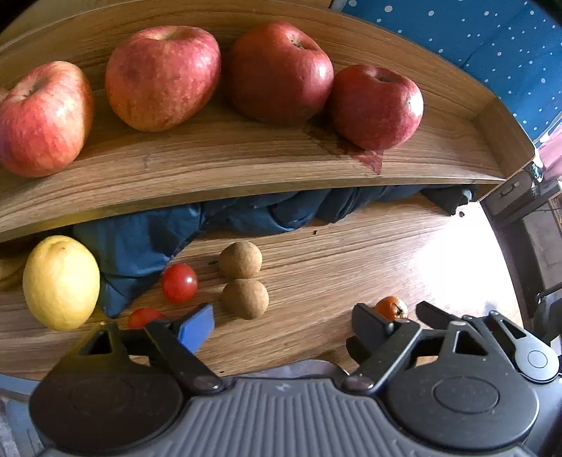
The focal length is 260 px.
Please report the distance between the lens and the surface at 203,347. 15.6 cm, roughly.
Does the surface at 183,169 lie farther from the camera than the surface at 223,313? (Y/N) N
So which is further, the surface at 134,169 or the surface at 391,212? The surface at 391,212, I'd say.
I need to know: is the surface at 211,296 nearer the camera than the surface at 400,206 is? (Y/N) Y
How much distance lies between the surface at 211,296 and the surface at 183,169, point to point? Roughly 8.7 cm.
